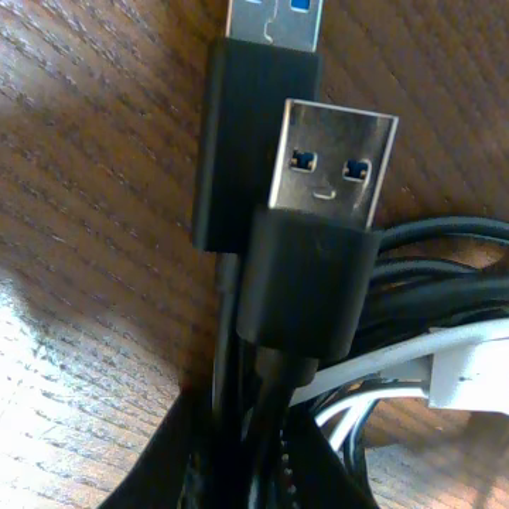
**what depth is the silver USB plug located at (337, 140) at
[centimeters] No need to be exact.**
5

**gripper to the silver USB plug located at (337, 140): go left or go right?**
right

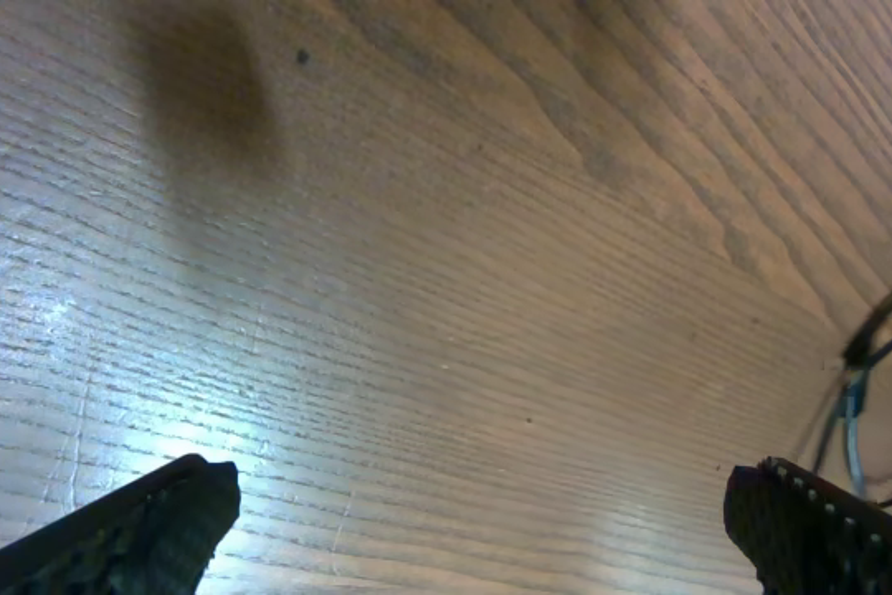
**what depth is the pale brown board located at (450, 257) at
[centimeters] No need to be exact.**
18

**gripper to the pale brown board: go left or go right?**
left

